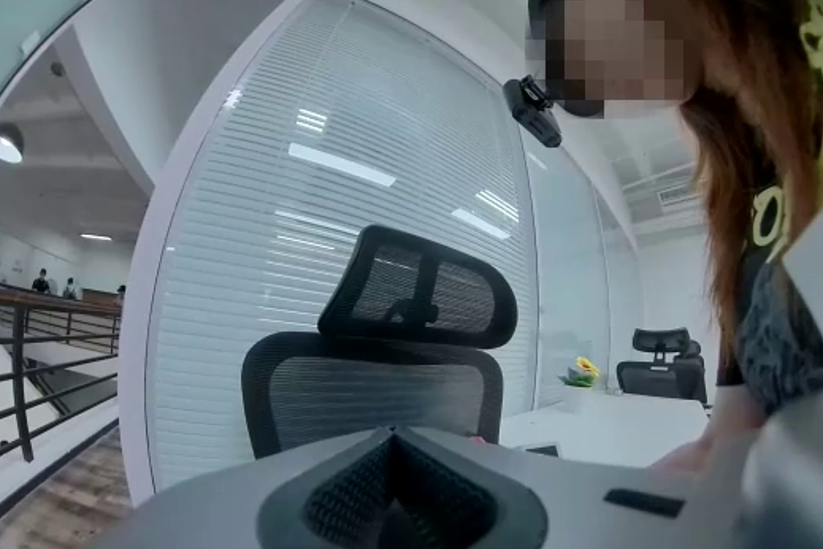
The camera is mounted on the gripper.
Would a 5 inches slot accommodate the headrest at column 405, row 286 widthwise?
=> no
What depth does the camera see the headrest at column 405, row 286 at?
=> approximately 35.4 centimetres
